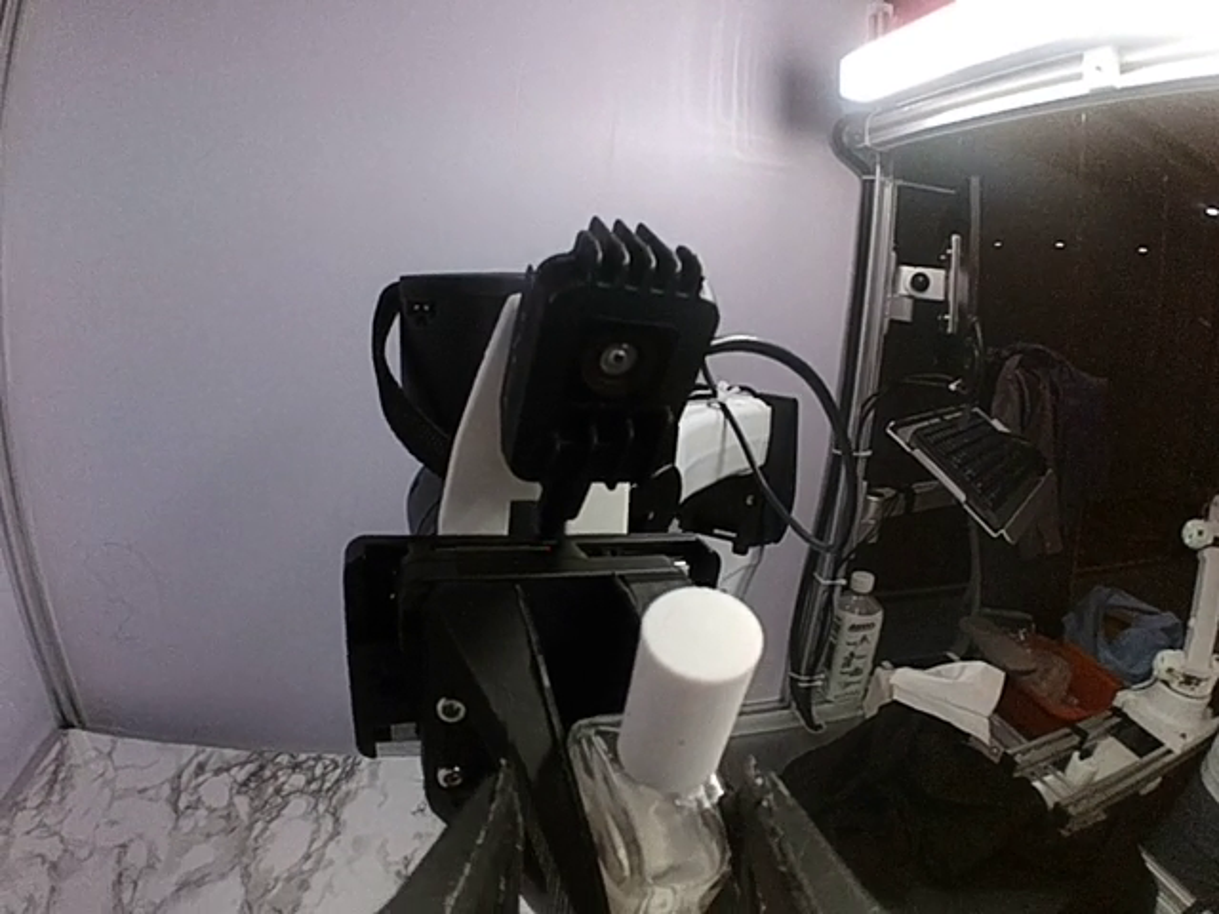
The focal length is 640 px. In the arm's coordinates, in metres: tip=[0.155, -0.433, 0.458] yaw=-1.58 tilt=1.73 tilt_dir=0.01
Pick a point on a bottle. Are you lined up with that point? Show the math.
Bottle: at (644, 762)
Going straight down, the gripper lands at: (628, 804)
Gap right in the image ≈ 0.002 m
Gap up in the image ≈ -0.004 m
Image right, in the arm's axes = (cos(yaw), sin(yaw)) = (cos(-1.58), sin(-1.58)) = (-0.009, -1.000)
Image up, in the arm's axes = (-sin(yaw), cos(yaw)) = (1.000, -0.009)
Move = gap right × image right + gap up × image up = 0.002 × (-0.009, -1.000) + (-0.004) × (1.000, -0.009) = (-0.004, -0.002) m
New position = tip + move = (0.155, -0.433) + (-0.004, -0.002) = (0.151, -0.435) m
Distance to move = √((-0.004)² + (-0.002)²) = 0.004 m
Lined up (within 0.02 m)? 0.004 < 0.02, so yes
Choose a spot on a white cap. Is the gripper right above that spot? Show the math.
White cap: at (699, 636)
Going straight down, the gripper lands at: (628, 804)
Gap right in the image ≈ 0.007 m
Gap up in the image ≈ -0.004 m
Image right, in the arm's axes = (cos(yaw), sin(yaw)) = (cos(-1.58), sin(-1.58)) = (-0.009, -1.000)
Image up, in the arm's axes = (-sin(yaw), cos(yaw)) = (1.000, -0.009)
Move = gap right × image right + gap up × image up = 0.007 × (-0.009, -1.000) + (-0.004) × (1.000, -0.009) = (-0.004, -0.007) m
New position = tip + move = (0.155, -0.433) + (-0.004, -0.007) = (0.151, -0.440) m
Distance to move = √((-0.004)² + (-0.007)²) = 0.008 m
Lined up (within 0.02 m)? 0.008 < 0.02, so yes
